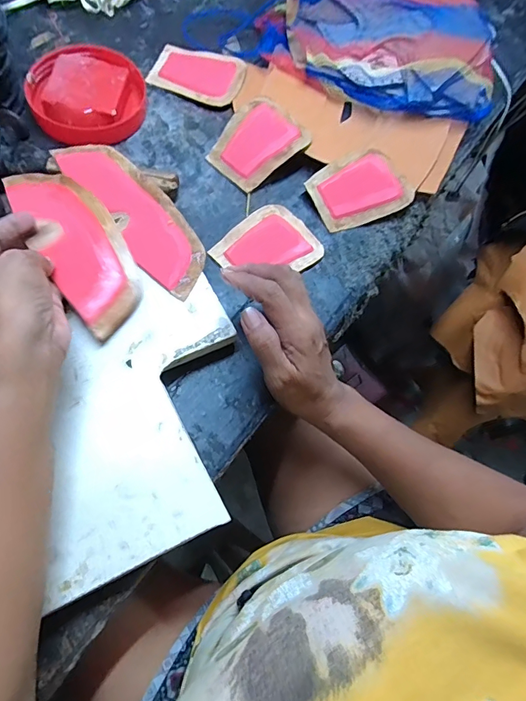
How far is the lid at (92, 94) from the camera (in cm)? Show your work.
Opposite edges: (24, 94), (146, 94)
Physical size ≈ 13.0 cm
Size in pixels = 146 - 24 = 122 px
Focal length ≈ 410 px
Depth = focal length * physical size / size in pixels = 410 * 13.0 / 122 = 43.7 cm
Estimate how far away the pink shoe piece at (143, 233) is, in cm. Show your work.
Opposite edges: (60, 149), (185, 300)
Physical size ≈ 18.2 cm
Size in pixels = sqrt((185 - 60)^2 + (300 - 149)^2) = 196 px
Depth = focal length * physical size / size in pixels = 410 * 18.2 / 196 = 38.1 cm
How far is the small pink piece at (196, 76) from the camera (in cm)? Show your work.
Opposite edges: (156, 60), (240, 88)
Physical size ≈ 10.2 cm
Size in pixels = sqrt((240 - 156)^2 + (88 - 60)^2) = 89 px
Depth = focal length * physical size / size in pixels = 410 * 10.2 / 89 = 47.0 cm
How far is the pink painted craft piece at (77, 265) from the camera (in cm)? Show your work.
Opposite edges: (7, 177), (114, 333)
Physical size ≈ 16.4 cm
Size in pixels = sqrt((114 - 7)^2 + (333 - 177)^2) = 189 px
Depth = focal length * physical size / size in pixels = 410 * 16.4 / 189 = 35.6 cm
